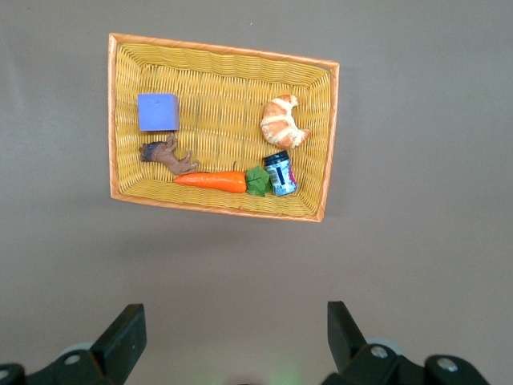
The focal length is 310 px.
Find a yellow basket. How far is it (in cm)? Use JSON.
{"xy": [223, 86], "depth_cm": 58.4}
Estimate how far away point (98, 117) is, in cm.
59.4
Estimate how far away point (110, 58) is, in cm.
50.6
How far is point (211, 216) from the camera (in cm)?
62.9
